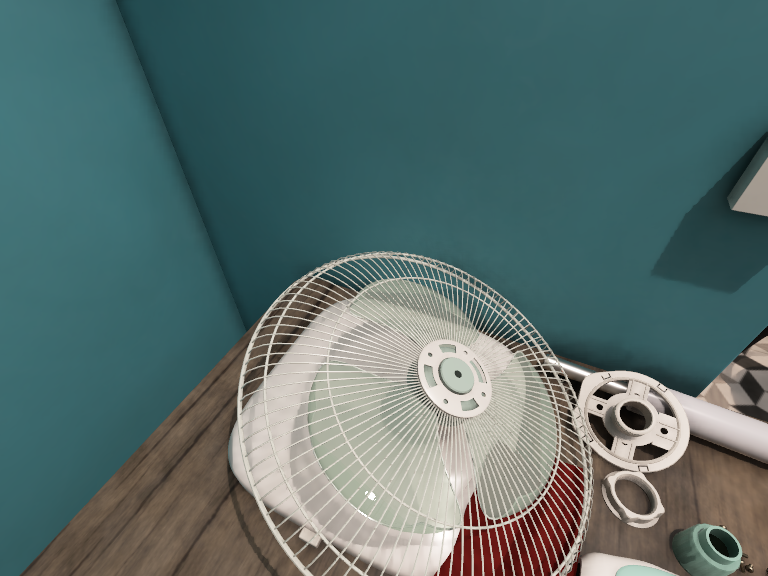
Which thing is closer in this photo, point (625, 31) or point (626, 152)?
point (625, 31)

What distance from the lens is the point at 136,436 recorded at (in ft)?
2.69

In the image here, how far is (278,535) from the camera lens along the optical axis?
0.32 m

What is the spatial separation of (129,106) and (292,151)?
0.28 meters

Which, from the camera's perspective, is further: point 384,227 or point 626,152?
point 384,227

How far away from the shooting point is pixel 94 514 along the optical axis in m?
0.46

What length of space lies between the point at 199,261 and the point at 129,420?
13.84 inches

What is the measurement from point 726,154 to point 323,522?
0.56m

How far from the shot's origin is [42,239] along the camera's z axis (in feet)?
1.85

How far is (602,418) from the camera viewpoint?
1.700 feet

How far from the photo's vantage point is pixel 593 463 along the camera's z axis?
0.50m

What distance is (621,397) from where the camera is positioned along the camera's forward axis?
52.1 centimetres

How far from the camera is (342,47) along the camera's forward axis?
1.524 ft

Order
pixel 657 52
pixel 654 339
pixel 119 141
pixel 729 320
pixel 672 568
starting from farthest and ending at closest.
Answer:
1. pixel 119 141
2. pixel 654 339
3. pixel 729 320
4. pixel 672 568
5. pixel 657 52

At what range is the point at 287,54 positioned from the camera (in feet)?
1.64

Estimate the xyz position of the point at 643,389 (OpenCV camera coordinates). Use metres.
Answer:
(0.345, 0.135, 0.518)

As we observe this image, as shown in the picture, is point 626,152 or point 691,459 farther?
point 691,459

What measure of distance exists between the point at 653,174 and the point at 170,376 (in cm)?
93.4

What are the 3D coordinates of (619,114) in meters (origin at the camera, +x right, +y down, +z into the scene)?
(0.236, -0.174, 0.389)

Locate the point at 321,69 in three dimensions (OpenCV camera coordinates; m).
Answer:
(-0.079, -0.277, 0.493)

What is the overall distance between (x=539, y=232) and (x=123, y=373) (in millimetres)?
780

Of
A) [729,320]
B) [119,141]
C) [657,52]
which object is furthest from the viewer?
[119,141]
